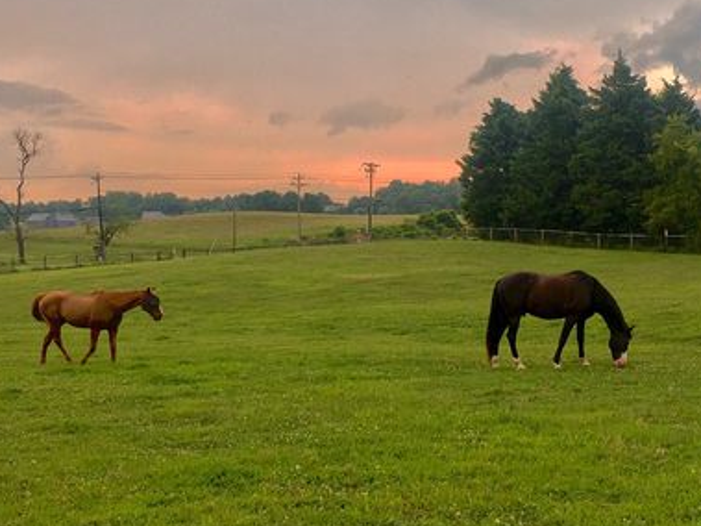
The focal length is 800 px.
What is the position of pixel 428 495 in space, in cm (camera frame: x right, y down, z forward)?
(94, 279, 953)

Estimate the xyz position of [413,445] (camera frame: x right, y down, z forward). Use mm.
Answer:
(942, 2693, 11744)

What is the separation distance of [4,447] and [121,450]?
2.10 meters

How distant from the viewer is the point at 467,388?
16695 millimetres

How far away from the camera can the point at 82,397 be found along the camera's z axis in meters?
17.3

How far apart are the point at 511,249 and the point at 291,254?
18883 mm

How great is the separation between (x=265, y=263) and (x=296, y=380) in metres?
43.4

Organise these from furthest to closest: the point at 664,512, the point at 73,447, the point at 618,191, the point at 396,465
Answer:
the point at 618,191 → the point at 73,447 → the point at 396,465 → the point at 664,512

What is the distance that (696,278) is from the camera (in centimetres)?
4504

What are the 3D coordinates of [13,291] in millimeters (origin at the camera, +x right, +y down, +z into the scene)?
(-21135, 1806, 52271)

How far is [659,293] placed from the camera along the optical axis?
3800 centimetres

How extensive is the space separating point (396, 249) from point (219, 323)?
3611cm

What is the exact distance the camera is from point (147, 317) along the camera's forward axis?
126ft

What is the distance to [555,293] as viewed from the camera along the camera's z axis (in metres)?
19.3

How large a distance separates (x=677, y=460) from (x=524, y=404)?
4320 mm

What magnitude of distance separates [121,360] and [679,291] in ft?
89.5

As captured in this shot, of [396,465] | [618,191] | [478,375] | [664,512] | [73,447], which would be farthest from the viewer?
[618,191]

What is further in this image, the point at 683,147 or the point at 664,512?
the point at 683,147

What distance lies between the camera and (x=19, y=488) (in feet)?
35.8

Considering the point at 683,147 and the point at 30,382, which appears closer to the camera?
the point at 30,382

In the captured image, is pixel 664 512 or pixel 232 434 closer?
pixel 664 512

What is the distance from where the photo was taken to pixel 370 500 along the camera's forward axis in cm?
949

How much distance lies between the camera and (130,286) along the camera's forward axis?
5384 cm
